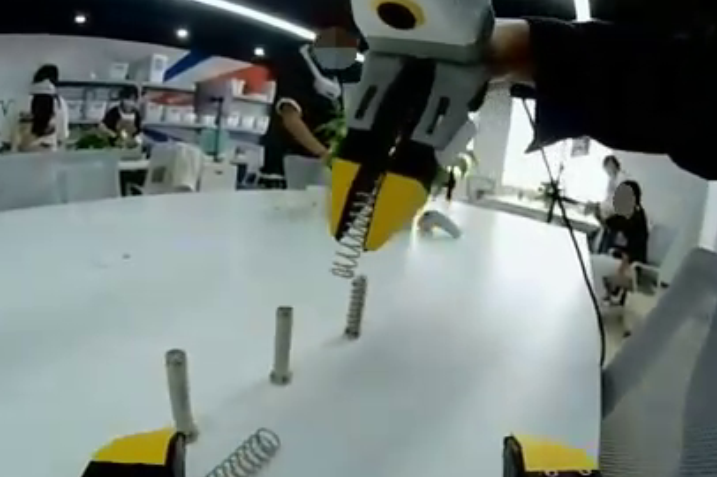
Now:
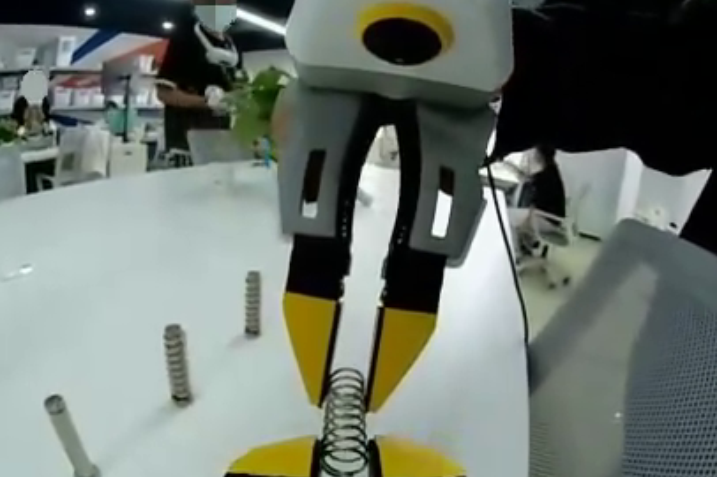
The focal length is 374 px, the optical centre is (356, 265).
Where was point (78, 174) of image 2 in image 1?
[168, 186]
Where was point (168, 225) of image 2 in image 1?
[266, 237]
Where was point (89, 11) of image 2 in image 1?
[181, 32]
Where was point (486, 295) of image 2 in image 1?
[564, 327]
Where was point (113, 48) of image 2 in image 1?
[206, 70]
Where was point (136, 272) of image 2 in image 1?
[237, 274]
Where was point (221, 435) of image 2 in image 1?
[317, 413]
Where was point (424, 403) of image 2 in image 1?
[504, 407]
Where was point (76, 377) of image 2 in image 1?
hidden
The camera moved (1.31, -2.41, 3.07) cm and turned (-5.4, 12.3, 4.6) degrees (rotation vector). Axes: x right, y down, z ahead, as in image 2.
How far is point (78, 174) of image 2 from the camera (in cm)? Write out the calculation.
In image 1: (168, 186)
Lens distortion: too large to triangulate
Depth ≈ 214.0 cm
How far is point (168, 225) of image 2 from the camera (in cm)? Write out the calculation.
In image 1: (266, 237)
Lens distortion: too large to triangulate
Depth ≈ 59.4 cm
